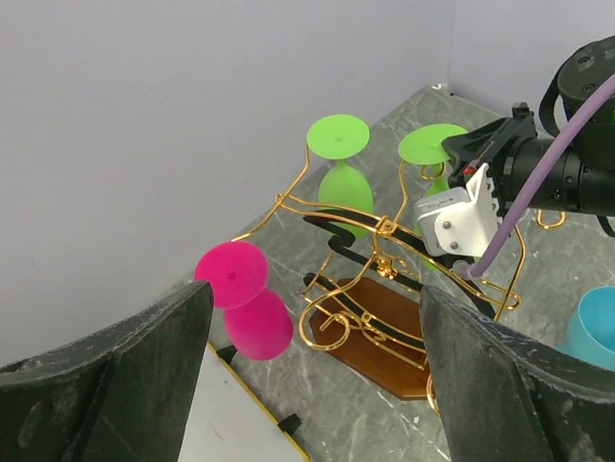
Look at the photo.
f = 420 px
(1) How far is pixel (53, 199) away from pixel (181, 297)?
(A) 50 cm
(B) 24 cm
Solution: A
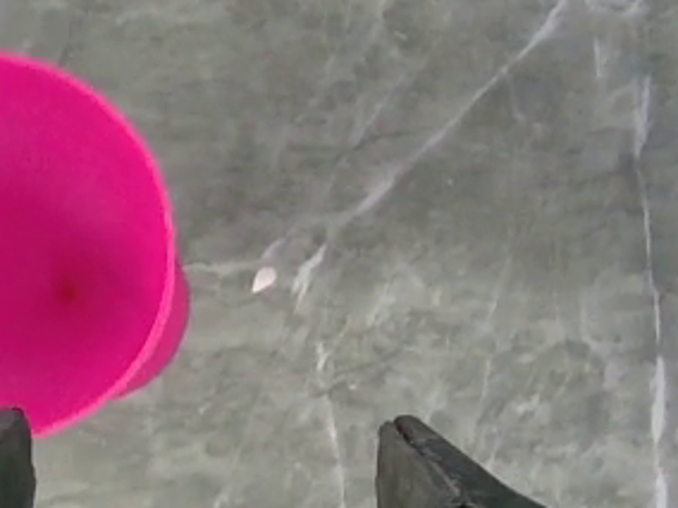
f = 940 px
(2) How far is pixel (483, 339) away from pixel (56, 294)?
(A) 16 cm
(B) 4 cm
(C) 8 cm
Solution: A
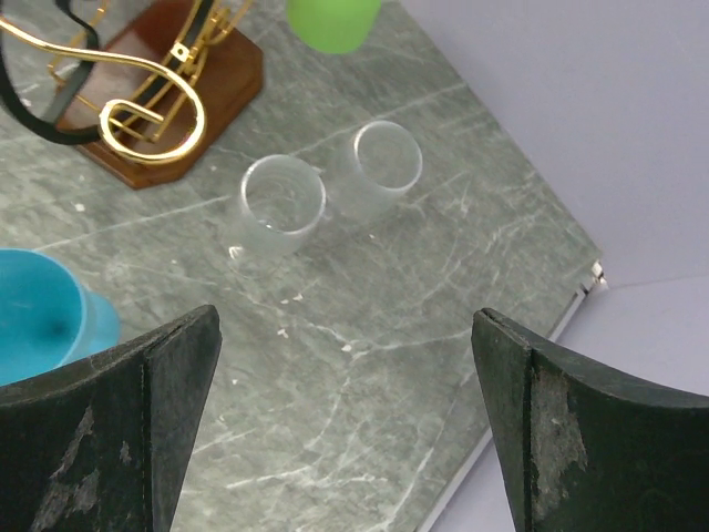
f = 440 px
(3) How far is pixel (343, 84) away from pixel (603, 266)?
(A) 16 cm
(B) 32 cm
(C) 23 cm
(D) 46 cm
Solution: D
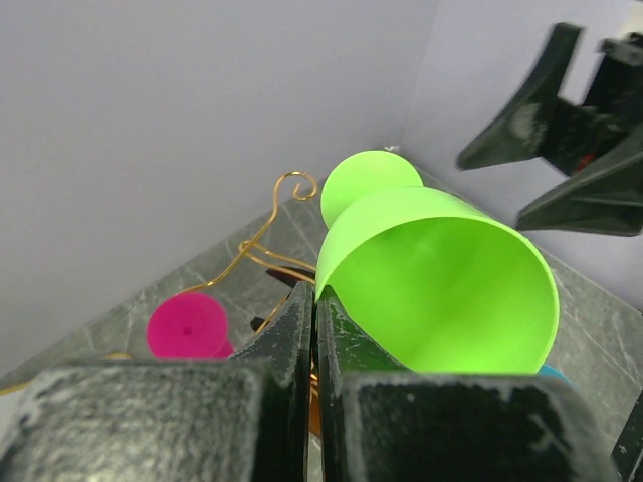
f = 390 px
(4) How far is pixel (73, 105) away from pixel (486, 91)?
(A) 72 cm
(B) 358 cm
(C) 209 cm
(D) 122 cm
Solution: A
